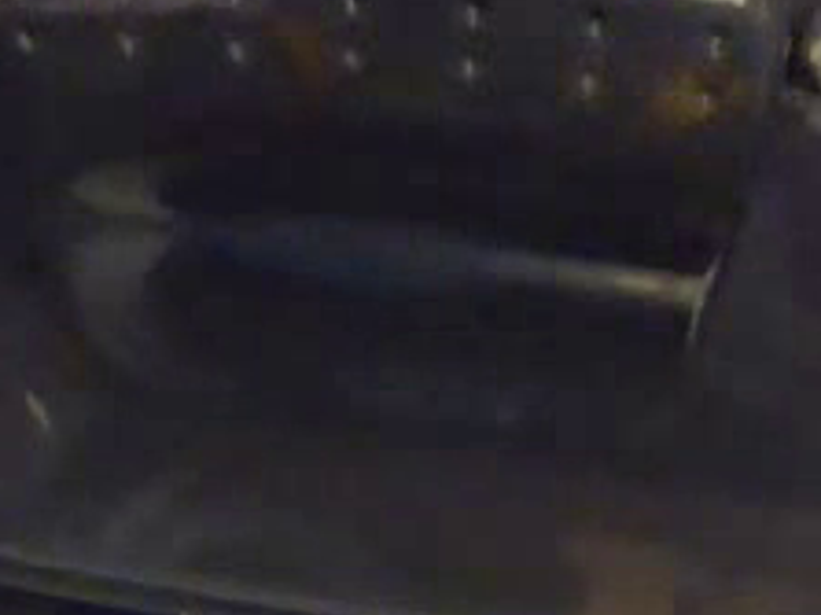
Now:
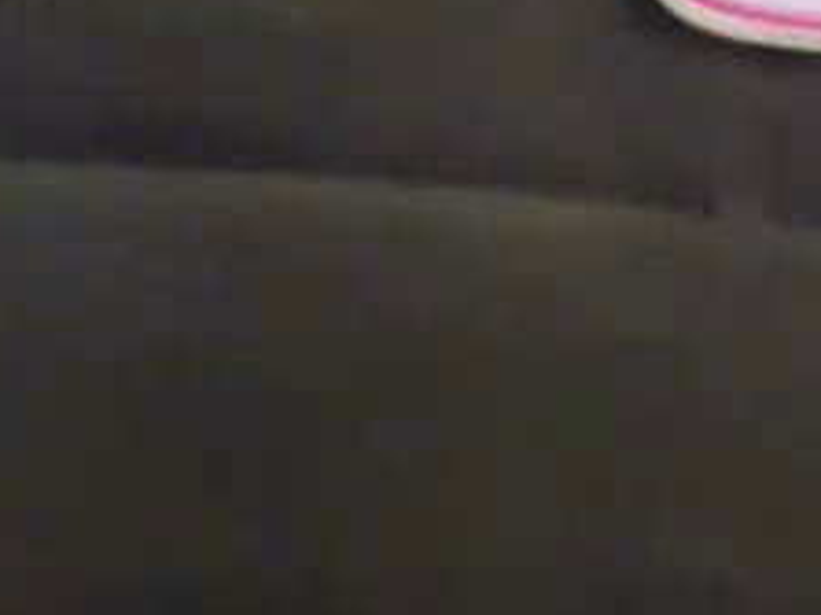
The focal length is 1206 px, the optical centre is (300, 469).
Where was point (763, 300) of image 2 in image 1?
out of view
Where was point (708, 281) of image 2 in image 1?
out of view
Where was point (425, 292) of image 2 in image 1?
out of view
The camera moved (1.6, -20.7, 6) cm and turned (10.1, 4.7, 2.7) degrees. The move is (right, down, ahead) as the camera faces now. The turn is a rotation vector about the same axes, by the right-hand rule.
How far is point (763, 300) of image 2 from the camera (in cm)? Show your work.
Same point in image 1: out of view, so can't triangulate
Depth by eye: about 37.6 cm
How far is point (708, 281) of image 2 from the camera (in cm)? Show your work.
Same point in image 1: out of view, so can't triangulate
Depth by eye: about 37.5 cm
